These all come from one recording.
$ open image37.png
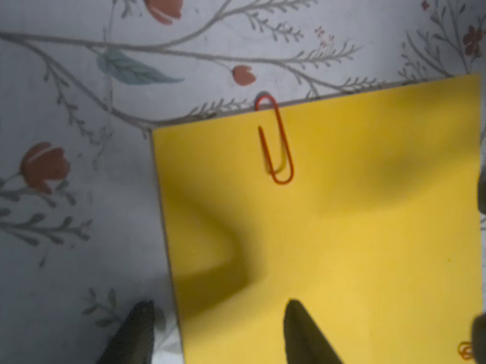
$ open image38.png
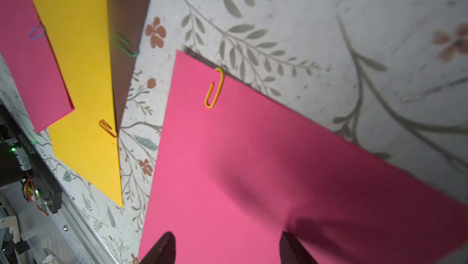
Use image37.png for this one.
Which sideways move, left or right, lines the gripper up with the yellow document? right
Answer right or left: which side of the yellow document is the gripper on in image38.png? right
